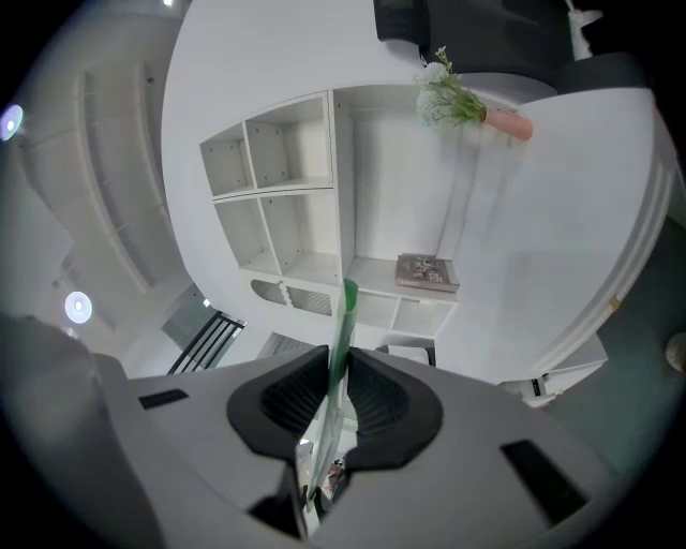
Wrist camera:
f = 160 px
Along the viewing direction, how far away is the point at 309,398? I need it in mm. Format: JSON
Answer: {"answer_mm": 86}
Seen from the camera, which is farther off, the point at 370,128 or the point at 438,240? Format: JSON
Answer: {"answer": "point at 438,240"}
Does the point at 215,141 lie farther from the camera than the point at 419,338? Format: JSON
Answer: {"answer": false}
Is the point at 441,181 farther from the camera than the point at 277,317, or is it the other way around? Format: JSON
Answer: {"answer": "point at 277,317"}
Find the distance between the point at 441,181 and the point at 277,317. I need it in mm. Format: JSON
Answer: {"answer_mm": 1873}
Between the point at 419,338 and the point at 309,398, how far is it? I need it in mm. Format: JSON
Answer: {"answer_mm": 1391}
